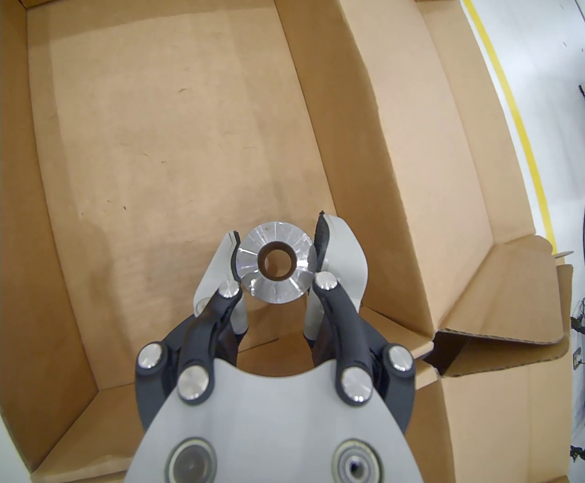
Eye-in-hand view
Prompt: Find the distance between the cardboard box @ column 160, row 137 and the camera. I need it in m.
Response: 0.158 m

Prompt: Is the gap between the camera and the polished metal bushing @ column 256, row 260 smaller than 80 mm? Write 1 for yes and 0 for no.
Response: 0

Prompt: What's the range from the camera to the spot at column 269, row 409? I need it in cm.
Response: 5.2 cm

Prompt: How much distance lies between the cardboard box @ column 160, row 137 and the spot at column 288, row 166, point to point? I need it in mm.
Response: 97 mm

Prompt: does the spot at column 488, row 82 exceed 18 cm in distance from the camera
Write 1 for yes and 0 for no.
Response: 1

